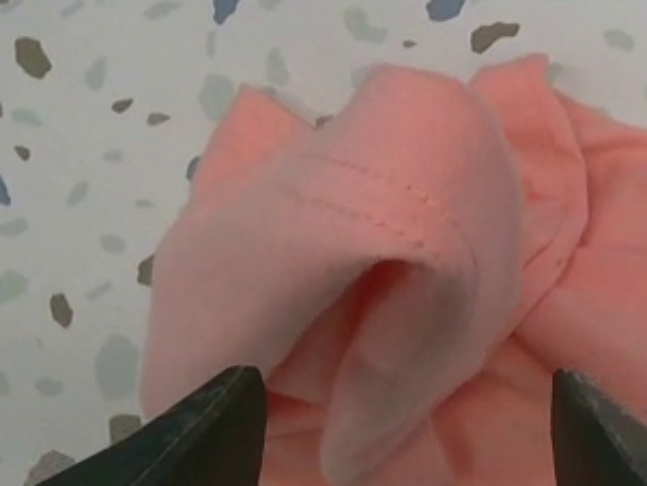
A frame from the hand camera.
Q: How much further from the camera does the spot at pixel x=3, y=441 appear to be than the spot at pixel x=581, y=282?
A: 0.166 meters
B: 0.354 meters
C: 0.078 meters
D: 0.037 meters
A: C
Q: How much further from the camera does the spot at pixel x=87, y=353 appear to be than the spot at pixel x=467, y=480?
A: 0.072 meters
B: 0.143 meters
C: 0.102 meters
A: A
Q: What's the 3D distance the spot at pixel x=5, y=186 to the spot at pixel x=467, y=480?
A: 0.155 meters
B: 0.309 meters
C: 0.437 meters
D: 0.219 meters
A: D
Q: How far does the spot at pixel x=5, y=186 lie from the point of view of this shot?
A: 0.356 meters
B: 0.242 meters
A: A
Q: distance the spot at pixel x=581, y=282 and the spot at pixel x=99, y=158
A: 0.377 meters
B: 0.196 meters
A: B
